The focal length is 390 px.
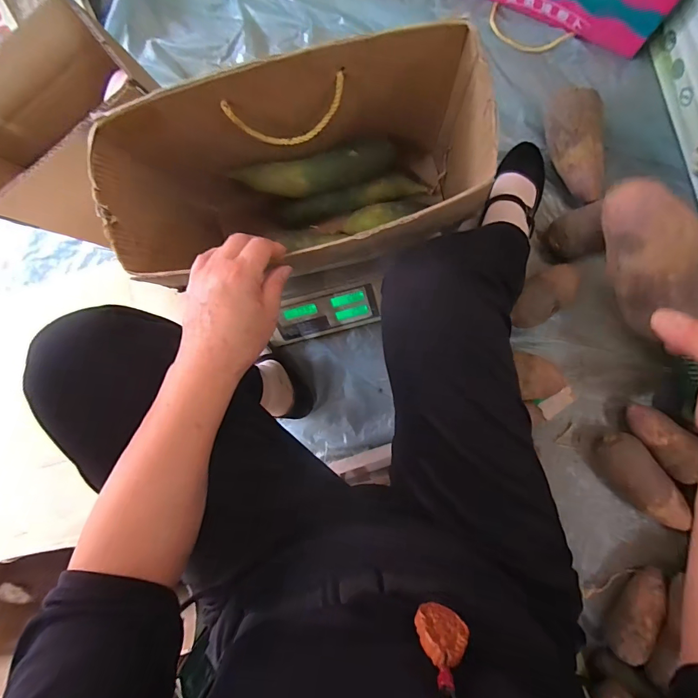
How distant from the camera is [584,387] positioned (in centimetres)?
68.3

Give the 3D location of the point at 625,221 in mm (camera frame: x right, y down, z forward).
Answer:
(204, -93, 280)

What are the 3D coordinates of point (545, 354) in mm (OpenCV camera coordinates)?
(356, 10, 694)

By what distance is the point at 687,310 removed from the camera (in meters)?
0.28

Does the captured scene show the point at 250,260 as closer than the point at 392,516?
Yes

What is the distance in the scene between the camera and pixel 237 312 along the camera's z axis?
1.008 feet

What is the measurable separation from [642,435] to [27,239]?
3.930 ft

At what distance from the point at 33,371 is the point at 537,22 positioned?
0.89 m

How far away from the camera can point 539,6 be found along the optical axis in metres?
0.64

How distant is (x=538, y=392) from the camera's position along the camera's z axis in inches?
25.12

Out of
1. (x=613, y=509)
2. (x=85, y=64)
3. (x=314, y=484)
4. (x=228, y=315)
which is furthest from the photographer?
(x=613, y=509)

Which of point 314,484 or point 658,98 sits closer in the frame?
point 314,484

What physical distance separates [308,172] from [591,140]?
0.45 metres

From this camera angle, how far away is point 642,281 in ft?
0.94

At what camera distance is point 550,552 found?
363 mm

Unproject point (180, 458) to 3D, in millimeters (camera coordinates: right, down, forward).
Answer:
(-130, 85, 311)

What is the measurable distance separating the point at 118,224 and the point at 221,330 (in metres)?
0.19

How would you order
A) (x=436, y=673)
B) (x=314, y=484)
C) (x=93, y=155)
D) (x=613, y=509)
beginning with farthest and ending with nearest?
(x=613, y=509), (x=314, y=484), (x=93, y=155), (x=436, y=673)

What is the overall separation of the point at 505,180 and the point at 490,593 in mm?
580

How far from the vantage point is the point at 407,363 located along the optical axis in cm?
35.2

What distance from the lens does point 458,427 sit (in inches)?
12.89

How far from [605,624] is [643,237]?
73.9cm

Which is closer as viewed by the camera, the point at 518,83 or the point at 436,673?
the point at 436,673
